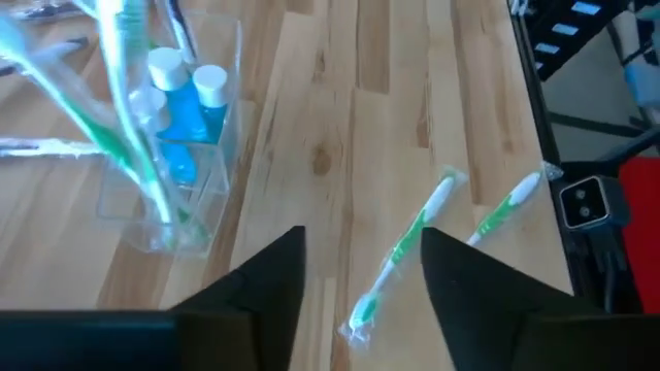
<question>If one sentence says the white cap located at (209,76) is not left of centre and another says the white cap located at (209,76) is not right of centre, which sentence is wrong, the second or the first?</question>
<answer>the first</answer>
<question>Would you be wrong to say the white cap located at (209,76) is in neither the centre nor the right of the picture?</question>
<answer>no</answer>
